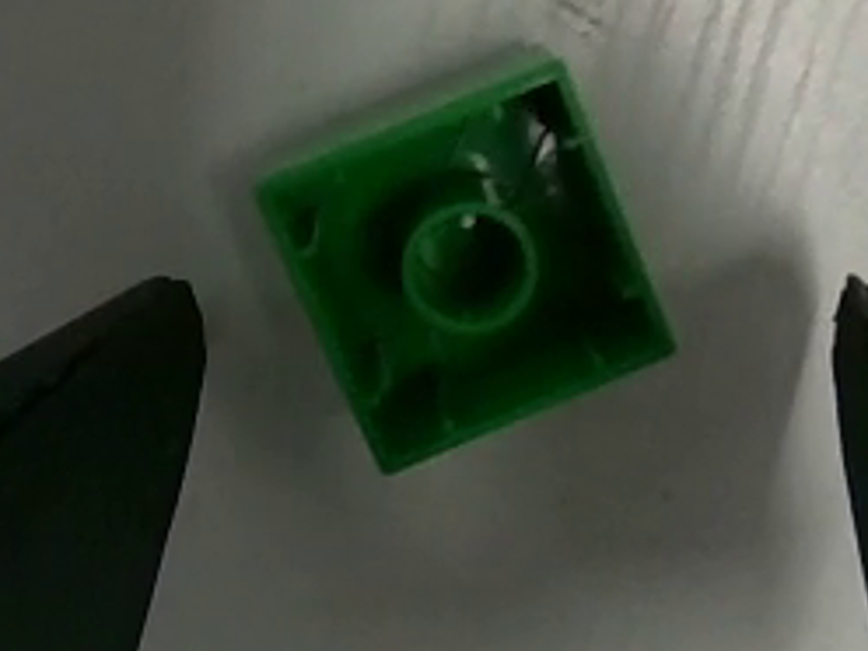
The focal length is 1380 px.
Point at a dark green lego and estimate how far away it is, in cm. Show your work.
Location: (456, 243)
Edge pixels: (402, 113), (529, 412)
Span in the image = √((529 - 402)² + (412 - 113)²) = 325 px
Real span ≈ 3.2 cm
Depth = focal length × real span / span in the image = 1380 × 3.2 / 325 = 13.6 cm
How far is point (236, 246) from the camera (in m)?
0.149
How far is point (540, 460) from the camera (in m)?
0.159
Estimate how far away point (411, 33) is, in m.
0.148
